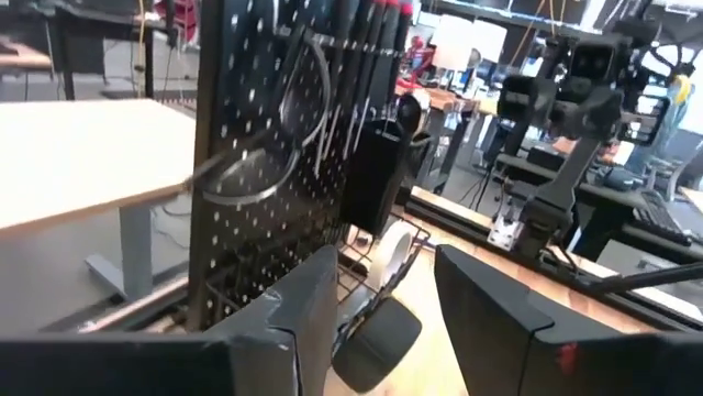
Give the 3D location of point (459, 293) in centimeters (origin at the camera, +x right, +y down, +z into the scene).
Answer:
(2.6, 2.2, 8.7)

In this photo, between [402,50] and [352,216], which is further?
[352,216]

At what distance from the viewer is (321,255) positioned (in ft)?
0.32

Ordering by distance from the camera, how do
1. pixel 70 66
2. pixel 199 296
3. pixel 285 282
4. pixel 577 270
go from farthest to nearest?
pixel 70 66
pixel 577 270
pixel 199 296
pixel 285 282

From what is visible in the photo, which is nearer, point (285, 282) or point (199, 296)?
point (285, 282)

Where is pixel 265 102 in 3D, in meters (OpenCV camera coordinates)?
(-0.070, -0.077, 0.278)

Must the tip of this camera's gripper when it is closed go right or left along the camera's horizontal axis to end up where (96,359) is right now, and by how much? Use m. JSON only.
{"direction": "left", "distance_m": 0.036}

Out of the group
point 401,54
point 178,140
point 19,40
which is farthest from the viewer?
point 19,40

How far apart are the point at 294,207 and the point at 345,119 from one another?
0.11 metres

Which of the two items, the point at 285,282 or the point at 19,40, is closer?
the point at 285,282

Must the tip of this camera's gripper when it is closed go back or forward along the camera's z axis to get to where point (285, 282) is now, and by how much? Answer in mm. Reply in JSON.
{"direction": "back", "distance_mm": 30}

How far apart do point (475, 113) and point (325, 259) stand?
2.79 m

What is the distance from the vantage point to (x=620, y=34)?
437 millimetres

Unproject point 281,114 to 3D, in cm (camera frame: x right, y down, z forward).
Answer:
(-6.1, -7.2, 29.6)

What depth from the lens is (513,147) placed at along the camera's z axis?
4.077 ft

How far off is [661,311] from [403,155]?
2.150 feet

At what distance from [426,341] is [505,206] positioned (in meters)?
0.55

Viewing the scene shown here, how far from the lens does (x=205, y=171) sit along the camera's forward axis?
25.9 cm

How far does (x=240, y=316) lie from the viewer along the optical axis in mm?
64

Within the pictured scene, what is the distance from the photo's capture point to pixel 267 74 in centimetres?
26.9

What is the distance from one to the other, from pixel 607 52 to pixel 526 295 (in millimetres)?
467

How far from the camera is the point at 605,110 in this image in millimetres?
400

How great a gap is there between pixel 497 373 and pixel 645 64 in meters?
0.55

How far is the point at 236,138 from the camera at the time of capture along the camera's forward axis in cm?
26.9

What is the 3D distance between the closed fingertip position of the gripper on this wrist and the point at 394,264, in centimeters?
39.3

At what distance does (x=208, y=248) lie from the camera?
311 millimetres

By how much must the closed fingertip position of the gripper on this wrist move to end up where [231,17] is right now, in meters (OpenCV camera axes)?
(-0.090, -0.139, 0.120)
